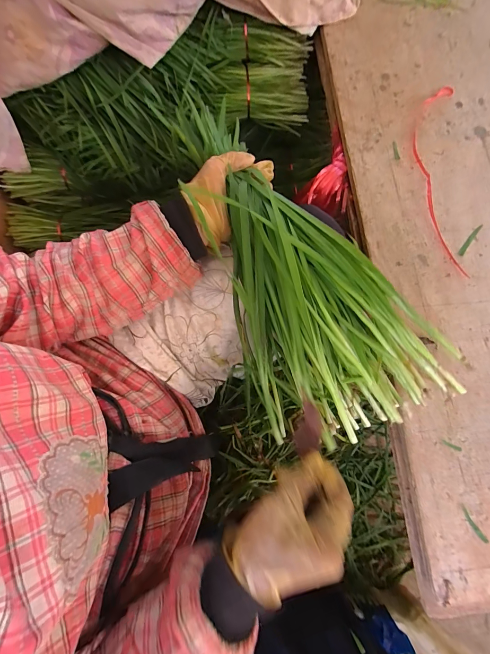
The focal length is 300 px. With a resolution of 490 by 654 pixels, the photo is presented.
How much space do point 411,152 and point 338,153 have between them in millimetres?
103

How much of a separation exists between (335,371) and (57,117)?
0.640m

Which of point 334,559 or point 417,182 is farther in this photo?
point 417,182

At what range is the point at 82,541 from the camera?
0.208m

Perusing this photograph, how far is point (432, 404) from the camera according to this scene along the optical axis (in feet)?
1.125

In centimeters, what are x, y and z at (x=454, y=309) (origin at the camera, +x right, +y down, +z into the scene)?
(26.2, -2.2, 37.0)

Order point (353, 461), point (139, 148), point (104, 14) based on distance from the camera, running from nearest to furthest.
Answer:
1. point (104, 14)
2. point (139, 148)
3. point (353, 461)

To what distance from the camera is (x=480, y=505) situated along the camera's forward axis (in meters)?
0.318

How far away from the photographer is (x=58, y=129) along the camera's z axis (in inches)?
20.57

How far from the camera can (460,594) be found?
29.8 centimetres

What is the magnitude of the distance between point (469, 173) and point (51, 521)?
0.602 meters

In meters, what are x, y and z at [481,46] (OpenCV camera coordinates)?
(0.383, -0.453, 0.478)

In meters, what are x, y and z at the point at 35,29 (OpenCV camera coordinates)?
(-0.300, -0.425, 0.424)

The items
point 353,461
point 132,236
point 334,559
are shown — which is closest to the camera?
point 334,559

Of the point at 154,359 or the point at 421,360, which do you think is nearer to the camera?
the point at 421,360

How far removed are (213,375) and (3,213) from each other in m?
0.590

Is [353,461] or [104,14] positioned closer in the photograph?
[104,14]

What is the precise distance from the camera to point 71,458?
0.229m

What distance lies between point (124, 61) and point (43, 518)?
61.2cm

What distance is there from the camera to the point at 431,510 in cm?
31.4

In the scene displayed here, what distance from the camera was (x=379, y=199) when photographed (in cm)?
40.4

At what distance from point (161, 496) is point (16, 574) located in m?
0.158

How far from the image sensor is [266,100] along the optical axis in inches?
22.18
